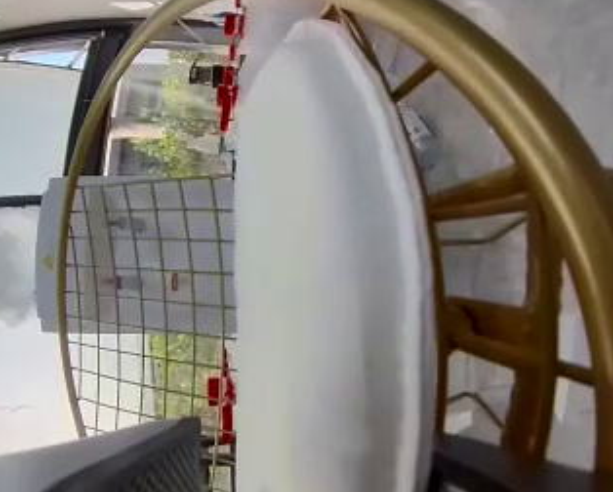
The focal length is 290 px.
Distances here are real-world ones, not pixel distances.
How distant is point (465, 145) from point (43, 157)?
1.493m

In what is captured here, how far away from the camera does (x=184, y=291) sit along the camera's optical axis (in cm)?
48.1

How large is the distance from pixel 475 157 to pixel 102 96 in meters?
0.657

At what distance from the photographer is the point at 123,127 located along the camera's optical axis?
46.14 inches

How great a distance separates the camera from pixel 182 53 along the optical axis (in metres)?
1.276

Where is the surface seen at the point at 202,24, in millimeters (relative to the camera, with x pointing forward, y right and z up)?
(1123, -439, 1000)

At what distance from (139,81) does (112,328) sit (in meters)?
1.322

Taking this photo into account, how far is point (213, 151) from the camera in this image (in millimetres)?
958

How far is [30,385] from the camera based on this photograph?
2.724ft

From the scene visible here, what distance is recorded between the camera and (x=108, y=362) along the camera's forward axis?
94.2cm

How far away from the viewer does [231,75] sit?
78.4 centimetres

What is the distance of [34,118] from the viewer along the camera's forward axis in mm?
956

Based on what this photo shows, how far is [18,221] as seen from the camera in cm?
45.4

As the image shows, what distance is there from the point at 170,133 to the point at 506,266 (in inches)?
53.88

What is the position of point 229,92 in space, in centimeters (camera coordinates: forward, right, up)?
(72.0, -19.3, 40.4)

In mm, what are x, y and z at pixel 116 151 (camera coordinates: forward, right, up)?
(1135, -825, 438)
